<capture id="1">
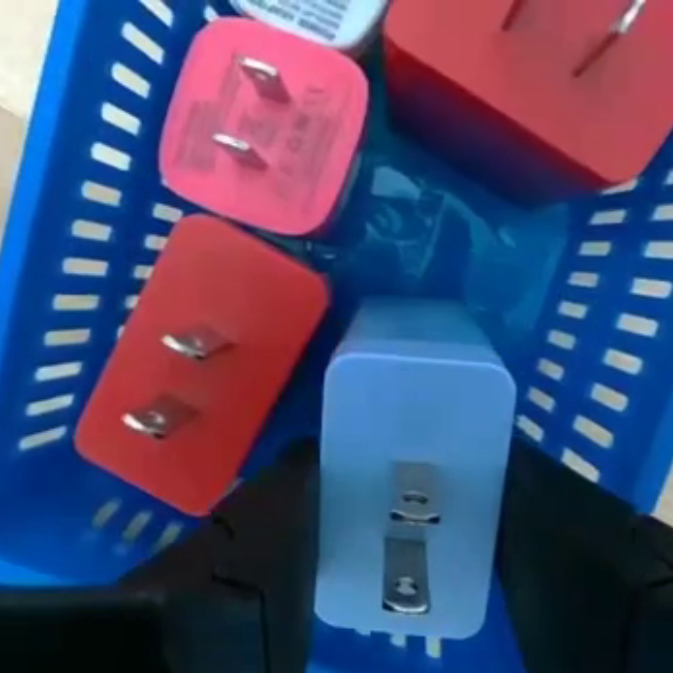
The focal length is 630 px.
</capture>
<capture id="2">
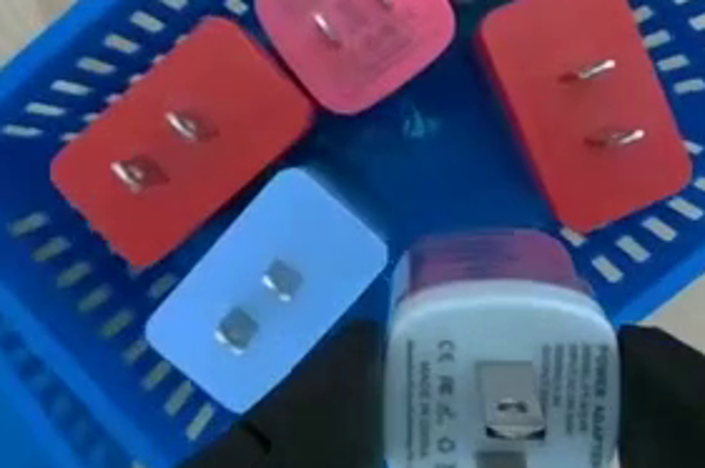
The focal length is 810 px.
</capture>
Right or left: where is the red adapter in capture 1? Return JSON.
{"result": "left"}
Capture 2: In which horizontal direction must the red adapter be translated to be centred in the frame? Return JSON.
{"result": "right"}
